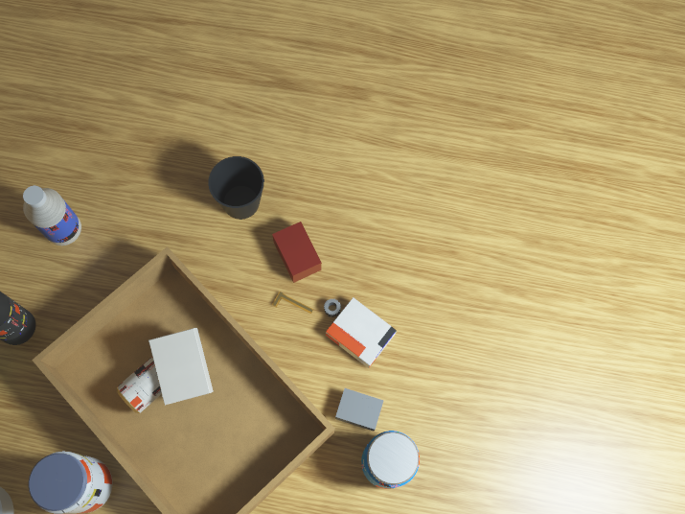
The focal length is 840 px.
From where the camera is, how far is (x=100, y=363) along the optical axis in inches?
51.56

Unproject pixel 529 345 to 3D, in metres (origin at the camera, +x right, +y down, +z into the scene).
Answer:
(0.300, 0.142, 1.343)

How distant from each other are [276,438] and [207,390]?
0.136 m

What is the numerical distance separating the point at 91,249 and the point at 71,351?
0.172 metres

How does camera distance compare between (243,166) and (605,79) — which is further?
(605,79)

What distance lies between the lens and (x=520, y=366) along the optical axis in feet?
4.372

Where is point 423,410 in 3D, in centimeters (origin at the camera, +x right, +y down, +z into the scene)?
(12.7, 24.1, 130.7)

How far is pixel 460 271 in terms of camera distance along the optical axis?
4.513 ft

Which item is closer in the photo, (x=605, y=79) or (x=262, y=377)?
(x=262, y=377)

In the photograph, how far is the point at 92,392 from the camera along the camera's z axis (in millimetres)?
1296

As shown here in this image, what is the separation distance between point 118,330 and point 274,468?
13.00 inches

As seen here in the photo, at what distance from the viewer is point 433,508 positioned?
126.5 centimetres

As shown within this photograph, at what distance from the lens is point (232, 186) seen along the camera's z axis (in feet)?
4.583

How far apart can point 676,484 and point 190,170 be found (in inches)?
36.47

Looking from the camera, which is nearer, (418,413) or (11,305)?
(11,305)

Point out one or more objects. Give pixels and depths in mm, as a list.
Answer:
- cup [237,186]: 1403 mm
- box [360,333]: 1310 mm
- jar [70,483]: 1113 mm

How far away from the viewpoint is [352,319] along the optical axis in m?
1.316

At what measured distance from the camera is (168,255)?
129.0 cm
